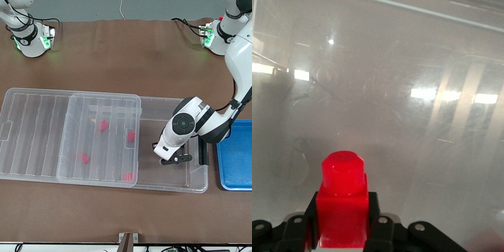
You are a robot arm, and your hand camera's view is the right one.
Q: Does the red block near 341,188 stretch wider than 68 millimeters? (yes/no)
A: No
Q: Guess the length of the red block near 341,188.
A: 59 millimeters
Q: If I'm looking through this camera, how far away is the red block near 341,188?
A: 123 millimeters
